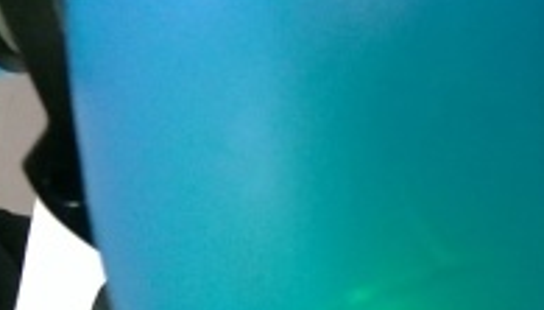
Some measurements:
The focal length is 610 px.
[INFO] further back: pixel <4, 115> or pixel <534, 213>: Pixel <4, 115>
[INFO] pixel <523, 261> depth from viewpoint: 1.7 inches
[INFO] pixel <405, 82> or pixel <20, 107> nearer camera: Pixel <405, 82>
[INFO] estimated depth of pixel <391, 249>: 1.8 inches
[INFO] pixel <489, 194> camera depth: 1.7 inches
